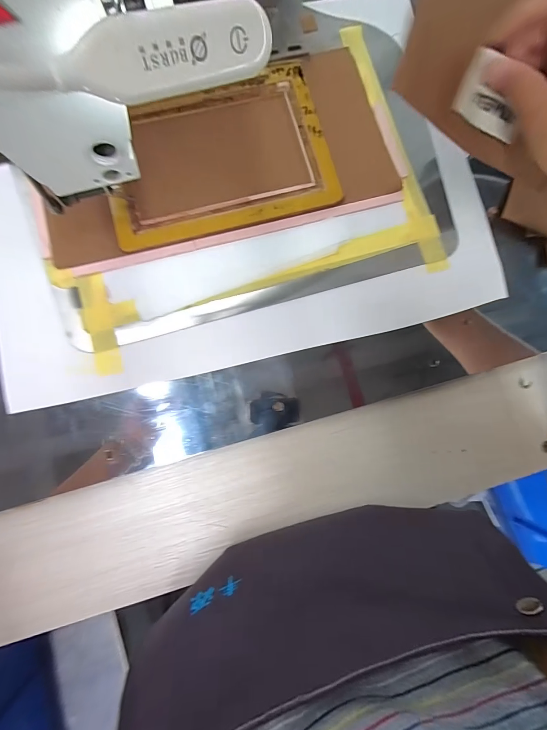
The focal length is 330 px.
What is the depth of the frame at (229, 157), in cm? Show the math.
Edge pixels: (108, 202), (327, 143)
Physical size ≈ 23.2 cm
Size in the image = sqrt((327 - 108)^2 + (202 - 143)^2) = 227 px
Distance = focal length * physical size / size in the image = 330 * 23.2 / 227 = 33.7 cm
